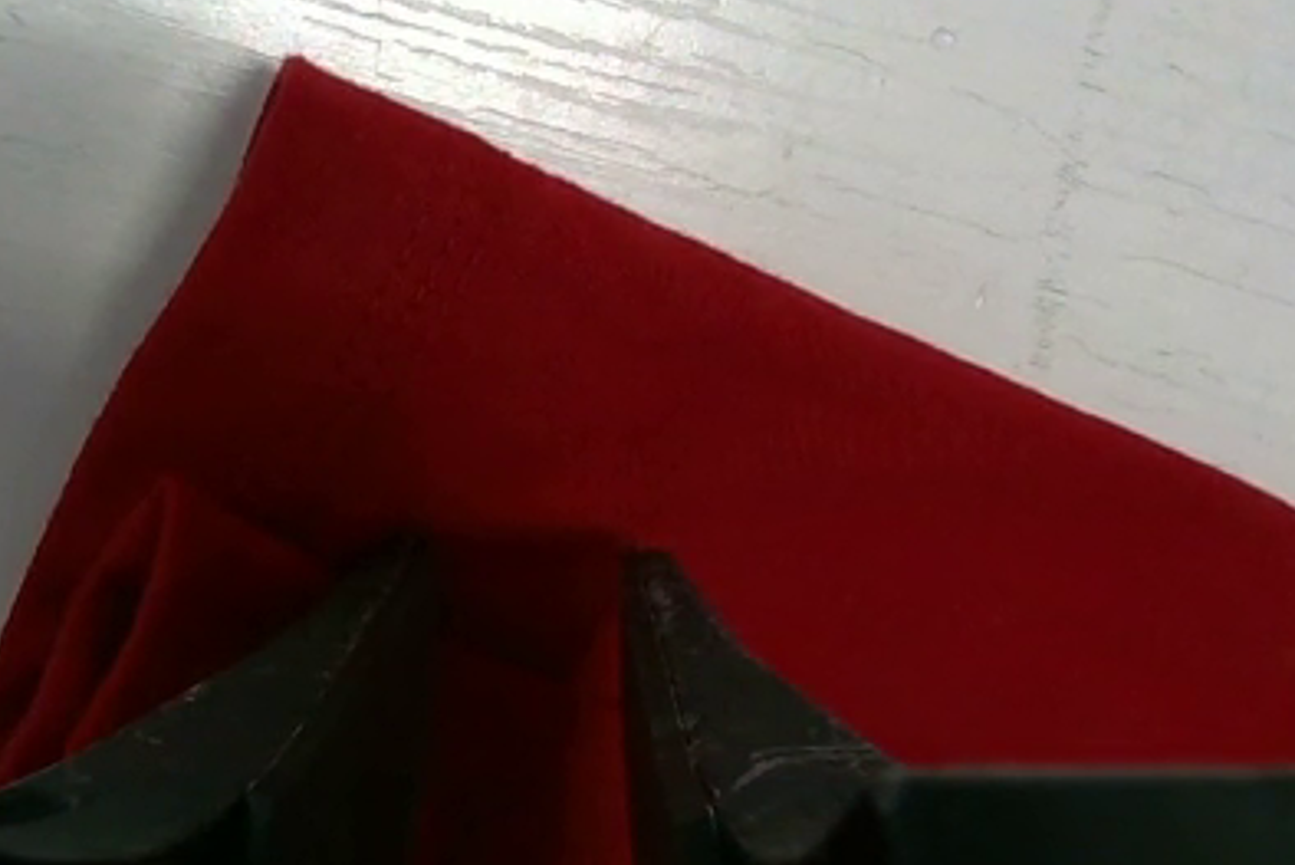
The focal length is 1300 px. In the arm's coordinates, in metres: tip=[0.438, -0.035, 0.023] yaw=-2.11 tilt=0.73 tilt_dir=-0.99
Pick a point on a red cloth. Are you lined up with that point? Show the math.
Red cloth: pixel (412, 330)
Where the gripper would land if lowered straight down: (510, 568)
Gap right in the picture ~ -0.012 m
Gap up in the picture ~ 0.029 m
Picture right, in the arm's axes = (cos(yaw), sin(yaw)) = (cos(-2.11), sin(-2.11)) = (-0.513, -0.858)
Picture up, in the arm's axes = (-sin(yaw), cos(yaw)) = (0.858, -0.513)
Move = gap right * picture right + gap up * picture up = -0.012 * (-0.513, -0.858) + 0.029 * (0.858, -0.513) = (0.031, -0.005) m
Target = tip + move = (0.438, -0.035) + (0.031, -0.005) = (0.469, -0.040) m
Distance to move = sqrt(0.031**2 + (-0.005)**2) = 0.031 m
Lined up (within 0.02 m)? 0.031 >= 0.02, so no
